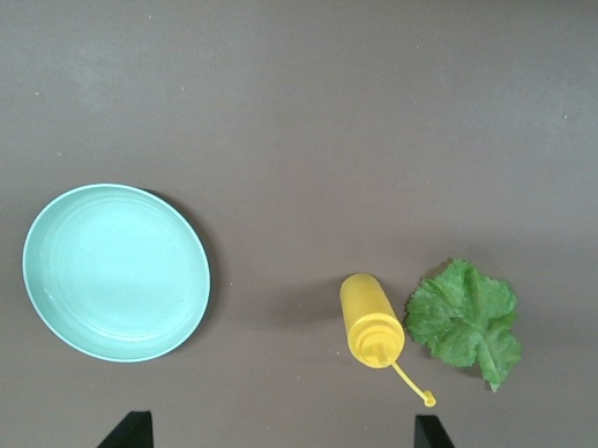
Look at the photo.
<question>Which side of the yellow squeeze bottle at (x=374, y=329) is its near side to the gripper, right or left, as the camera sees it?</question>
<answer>Left.</answer>
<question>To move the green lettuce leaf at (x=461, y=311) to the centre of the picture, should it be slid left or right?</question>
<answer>Left.</answer>
